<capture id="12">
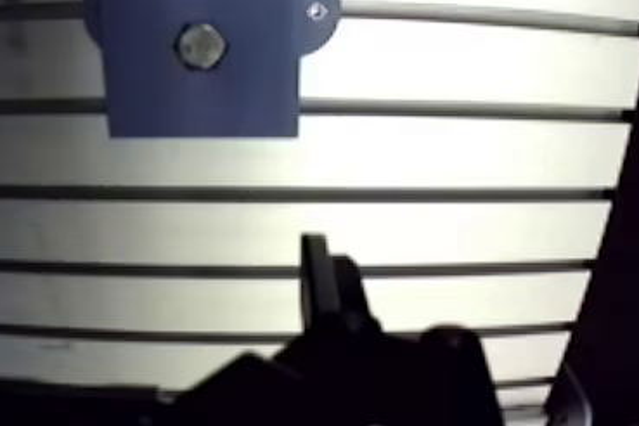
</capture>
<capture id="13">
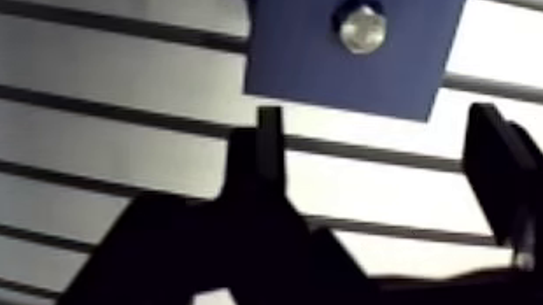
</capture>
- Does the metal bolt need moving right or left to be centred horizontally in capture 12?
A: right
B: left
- A
